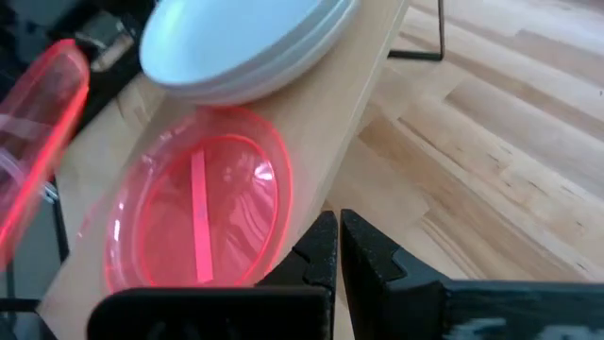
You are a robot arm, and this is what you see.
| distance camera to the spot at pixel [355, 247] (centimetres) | 7.7 |
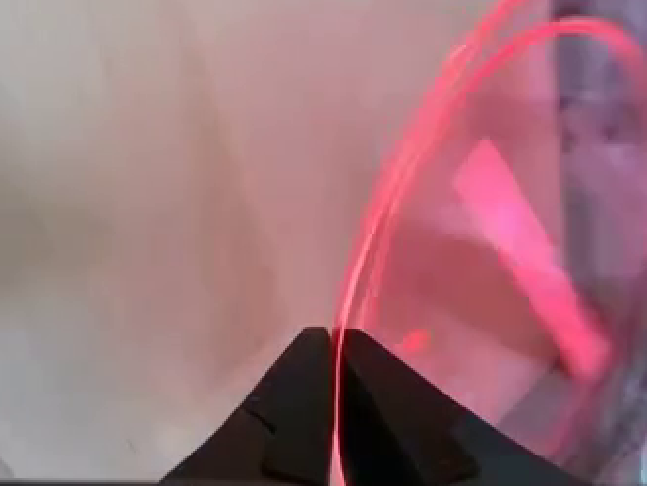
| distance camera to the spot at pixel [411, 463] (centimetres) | 6.4 |
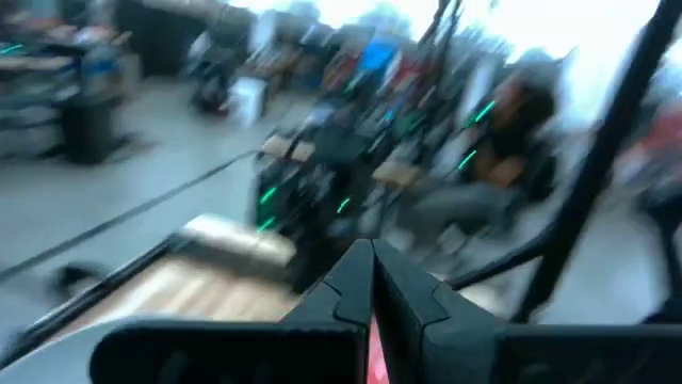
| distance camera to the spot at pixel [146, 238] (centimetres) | 232.5 |
